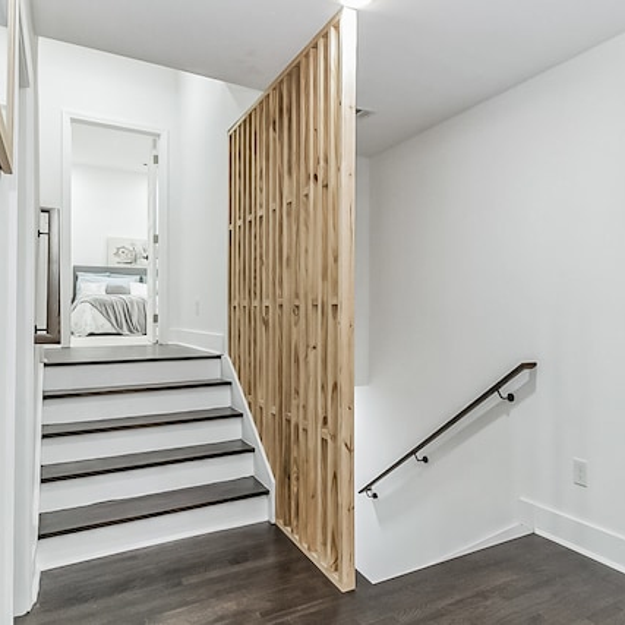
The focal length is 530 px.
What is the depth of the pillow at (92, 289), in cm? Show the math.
Opposite edges: (76, 290), (105, 286)
Physical span ≈ 39.8 cm
Span in pixels = √((105 - 76)² + (290 - 286)²) = 29 px
Depth = focal length × physical span / span in pixels = 530 × 39.8 / 29 = 727.4 cm
